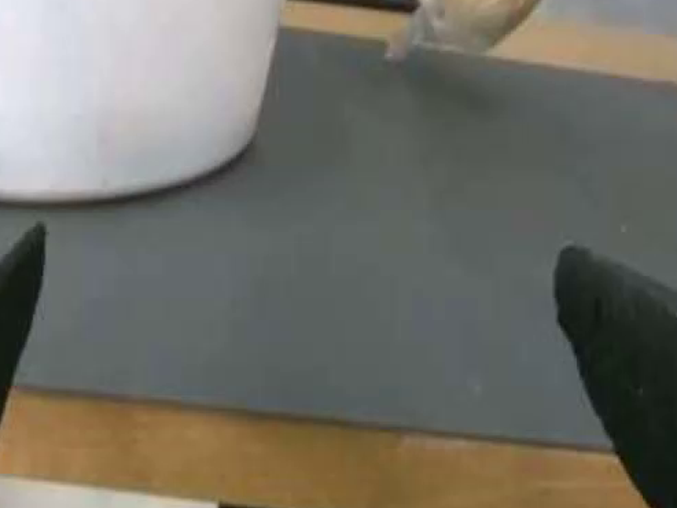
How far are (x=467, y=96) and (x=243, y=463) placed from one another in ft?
1.012

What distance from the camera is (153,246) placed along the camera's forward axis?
0.714ft

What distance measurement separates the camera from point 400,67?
0.468 metres

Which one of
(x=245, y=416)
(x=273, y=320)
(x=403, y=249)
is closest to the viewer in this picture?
(x=245, y=416)

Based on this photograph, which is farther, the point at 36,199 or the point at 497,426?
the point at 36,199

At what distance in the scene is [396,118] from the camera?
0.373 m

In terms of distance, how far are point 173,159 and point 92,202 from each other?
3.2cm

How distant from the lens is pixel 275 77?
0.401 m

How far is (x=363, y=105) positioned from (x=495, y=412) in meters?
0.223

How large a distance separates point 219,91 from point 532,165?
0.557ft

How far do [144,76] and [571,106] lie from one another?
1.057ft

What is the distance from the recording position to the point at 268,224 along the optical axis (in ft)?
0.805

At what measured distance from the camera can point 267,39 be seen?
269 millimetres

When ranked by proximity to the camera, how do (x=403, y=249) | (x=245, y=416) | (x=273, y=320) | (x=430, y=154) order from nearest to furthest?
(x=245, y=416)
(x=273, y=320)
(x=403, y=249)
(x=430, y=154)

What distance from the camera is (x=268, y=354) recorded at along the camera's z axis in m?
0.183

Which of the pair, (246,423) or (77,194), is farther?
(77,194)

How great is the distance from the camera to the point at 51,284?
189 millimetres

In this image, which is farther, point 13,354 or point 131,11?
point 131,11

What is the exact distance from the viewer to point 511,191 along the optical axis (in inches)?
12.30

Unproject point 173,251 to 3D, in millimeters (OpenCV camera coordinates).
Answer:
(-55, -1, 217)

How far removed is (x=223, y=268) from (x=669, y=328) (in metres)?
0.140

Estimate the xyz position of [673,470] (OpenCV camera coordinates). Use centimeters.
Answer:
(4.8, 2.4, 10.3)

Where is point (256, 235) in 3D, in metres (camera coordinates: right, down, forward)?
(-0.030, -0.005, 0.236)
